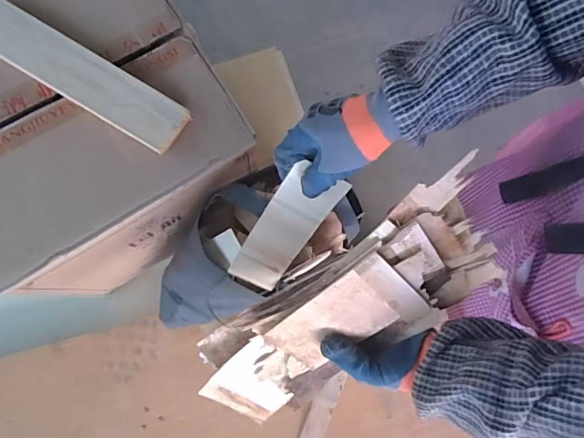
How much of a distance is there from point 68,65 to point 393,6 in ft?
3.986

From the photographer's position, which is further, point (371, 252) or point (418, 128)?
point (371, 252)

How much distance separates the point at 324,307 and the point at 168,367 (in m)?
0.425

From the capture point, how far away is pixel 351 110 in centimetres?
39.9

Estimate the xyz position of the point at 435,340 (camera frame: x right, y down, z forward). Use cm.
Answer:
(13.8, 11.7, 42.2)

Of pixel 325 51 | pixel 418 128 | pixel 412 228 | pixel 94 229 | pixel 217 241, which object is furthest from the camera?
pixel 325 51

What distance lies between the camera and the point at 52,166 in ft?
1.584

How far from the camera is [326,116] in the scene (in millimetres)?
402

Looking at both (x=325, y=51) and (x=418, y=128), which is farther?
(x=325, y=51)

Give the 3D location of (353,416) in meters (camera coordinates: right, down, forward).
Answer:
(0.104, 0.336, 0.745)

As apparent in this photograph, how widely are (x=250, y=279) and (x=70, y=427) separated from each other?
444 mm

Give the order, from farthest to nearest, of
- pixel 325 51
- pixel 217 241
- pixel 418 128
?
pixel 325 51, pixel 217 241, pixel 418 128

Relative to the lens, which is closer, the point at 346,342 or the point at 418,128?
the point at 418,128

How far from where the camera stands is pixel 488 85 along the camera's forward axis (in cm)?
35.6

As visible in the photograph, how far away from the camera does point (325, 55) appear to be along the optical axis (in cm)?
136.4

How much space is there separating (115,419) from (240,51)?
3.365 feet

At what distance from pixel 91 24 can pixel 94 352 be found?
0.518 m

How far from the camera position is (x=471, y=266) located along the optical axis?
1.434 feet

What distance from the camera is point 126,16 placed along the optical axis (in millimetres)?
516

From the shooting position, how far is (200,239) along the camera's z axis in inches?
22.72

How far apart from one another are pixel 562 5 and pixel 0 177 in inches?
21.57

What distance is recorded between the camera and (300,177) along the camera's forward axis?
452mm

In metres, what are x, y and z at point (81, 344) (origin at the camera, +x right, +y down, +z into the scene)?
(-0.356, 0.212, 0.743)
